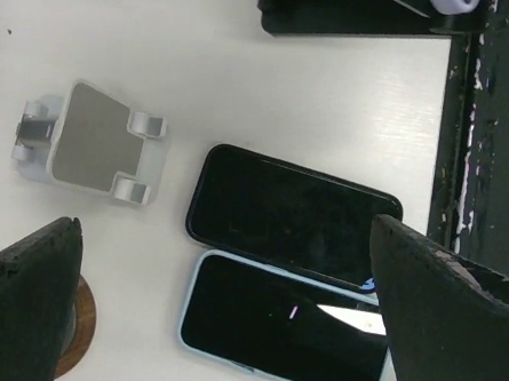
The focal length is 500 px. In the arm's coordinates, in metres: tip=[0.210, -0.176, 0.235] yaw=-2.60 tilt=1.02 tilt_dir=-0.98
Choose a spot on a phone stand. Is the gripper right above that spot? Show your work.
Phone stand: at (89, 144)
Going straight down, the gripper lands at: (250, 231)
Error right in the picture ≈ -0.097 m
Error up in the picture ≈ 0.054 m
Picture right, in the arm's axes = (cos(yaw), sin(yaw)) = (cos(-2.60), sin(-2.60)) = (-0.857, -0.516)
Picture up, in the arm's axes = (-sin(yaw), cos(yaw)) = (0.516, -0.857)
Move = error right · picture right + error up · picture up = -0.097 · (-0.857, -0.516) + 0.054 · (0.516, -0.857) = (0.111, 0.004) m
New position = tip + move = (0.210, -0.176) + (0.111, 0.004) = (0.321, -0.172) m
Length of the move = √(0.111² + 0.004²) = 0.111 m
Lined up (within 0.02 m)? 0.111 ≥ 0.02, so no
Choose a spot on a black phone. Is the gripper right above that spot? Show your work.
Black phone: at (278, 213)
Going straight down, the gripper lands at: (250, 231)
Error right in the picture ≈ 0.020 m
Error up in the picture ≈ 0.012 m
Picture right, in the arm's axes = (cos(yaw), sin(yaw)) = (cos(-2.60), sin(-2.60)) = (-0.857, -0.516)
Picture up, in the arm's axes = (-sin(yaw), cos(yaw)) = (0.516, -0.857)
Move = error right · picture right + error up · picture up = 0.020 · (-0.857, -0.516) + 0.012 · (0.516, -0.857) = (-0.011, -0.021) m
New position = tip + move = (0.210, -0.176) + (-0.011, -0.021) = (0.199, -0.197) m
Length of the move = √((-0.011)² + (-0.021)²) = 0.024 m
Lined up (within 0.02 m)? 0.024 ≥ 0.02, so no
